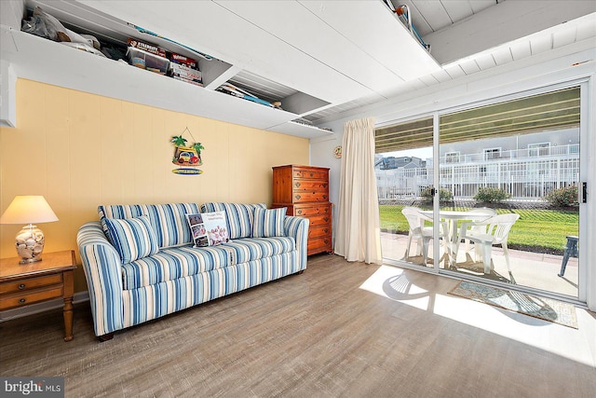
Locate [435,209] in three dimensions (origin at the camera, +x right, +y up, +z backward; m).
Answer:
(1.85, -0.14, -3.26)

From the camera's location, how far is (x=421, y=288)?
275cm

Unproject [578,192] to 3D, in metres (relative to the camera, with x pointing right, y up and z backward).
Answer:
(2.68, 0.06, -2.31)

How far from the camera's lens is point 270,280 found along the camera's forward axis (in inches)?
114

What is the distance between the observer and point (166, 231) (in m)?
2.66

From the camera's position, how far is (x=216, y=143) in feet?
11.4

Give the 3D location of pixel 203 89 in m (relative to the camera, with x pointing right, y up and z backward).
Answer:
(-0.94, 1.09, -2.41)

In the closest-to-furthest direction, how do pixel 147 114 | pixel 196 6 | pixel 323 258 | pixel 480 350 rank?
pixel 196 6 < pixel 480 350 < pixel 147 114 < pixel 323 258

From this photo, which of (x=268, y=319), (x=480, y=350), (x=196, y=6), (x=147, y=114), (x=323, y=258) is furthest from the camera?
(x=323, y=258)

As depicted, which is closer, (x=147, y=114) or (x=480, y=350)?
(x=480, y=350)

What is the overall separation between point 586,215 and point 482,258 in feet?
3.27

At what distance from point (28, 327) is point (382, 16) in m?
3.59

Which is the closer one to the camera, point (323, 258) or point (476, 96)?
point (476, 96)

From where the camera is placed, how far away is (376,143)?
12.8 ft

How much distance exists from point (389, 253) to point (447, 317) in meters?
1.68

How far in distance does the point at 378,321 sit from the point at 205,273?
64.6 inches

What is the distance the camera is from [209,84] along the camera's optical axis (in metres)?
2.35

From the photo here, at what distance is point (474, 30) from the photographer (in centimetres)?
201

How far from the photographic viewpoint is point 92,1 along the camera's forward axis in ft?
4.43

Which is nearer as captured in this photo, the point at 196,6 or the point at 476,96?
the point at 196,6

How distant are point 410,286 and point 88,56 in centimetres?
370

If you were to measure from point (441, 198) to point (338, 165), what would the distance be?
1754 millimetres

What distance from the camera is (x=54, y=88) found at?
234cm
